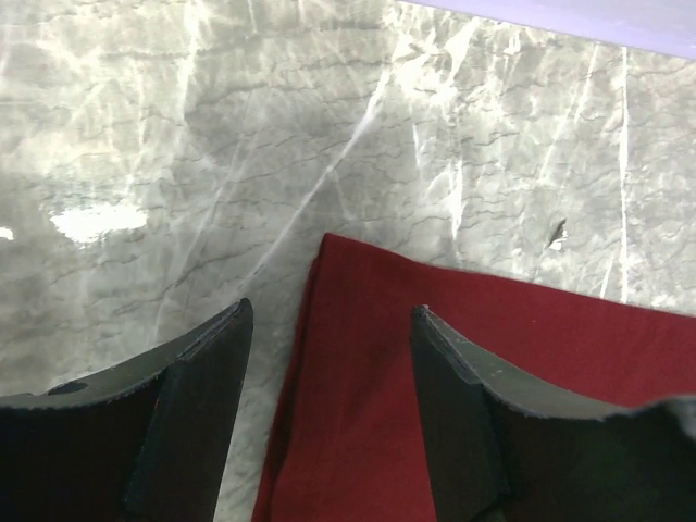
Input: Which has the larger distance to the camera, the spot at pixel (308, 16) or the spot at pixel (26, 410)?
Output: The spot at pixel (308, 16) is further.
Input: Which one is closer to the lens, the spot at pixel (512, 381) or the spot at pixel (17, 215), in this image?
Output: It looks like the spot at pixel (512, 381) is nearer.
Input: Guess how far the spot at pixel (233, 300) is from the lens.
Output: It's roughly 15.2 centimeters from the lens.
Input: How do the spot at pixel (151, 270) and the spot at pixel (282, 392) compare, which is closer to the camera?
Output: That's the spot at pixel (151, 270).
Input: What's the as-the-crow-flies distance from the spot at pixel (282, 392) to the spot at pixel (17, 215)?
Output: Just about 10.4 centimeters.
Input: In three-dimensional space, how far apart are the spot at pixel (233, 300) and the spot at pixel (26, 410)?
Output: Around 10.5 centimeters, point to point.
